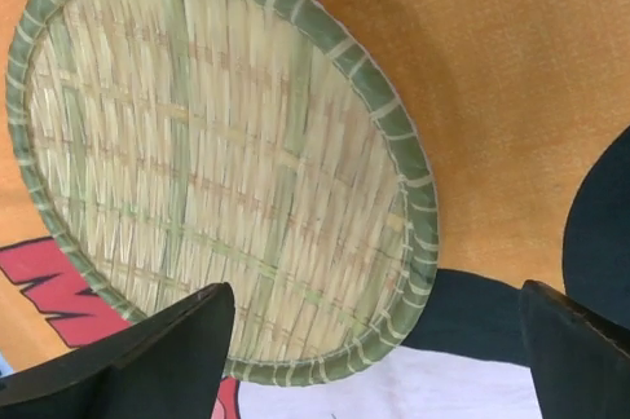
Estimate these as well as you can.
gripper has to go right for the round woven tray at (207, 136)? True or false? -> false
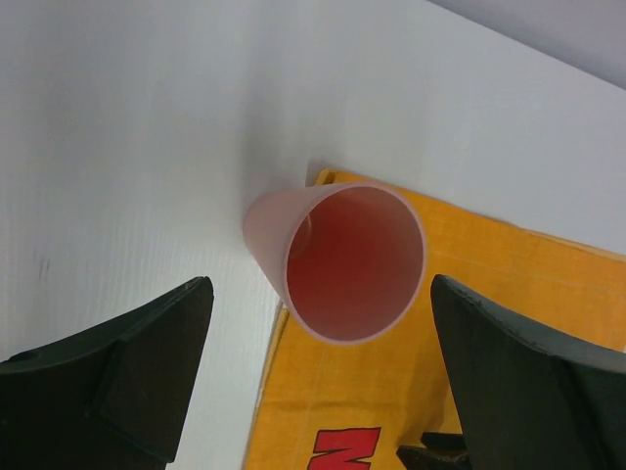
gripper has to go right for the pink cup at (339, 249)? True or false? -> true
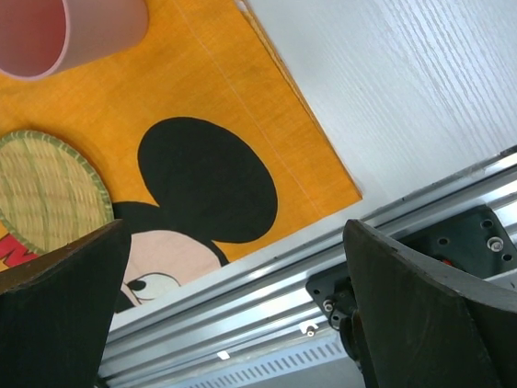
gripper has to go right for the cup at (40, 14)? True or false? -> false
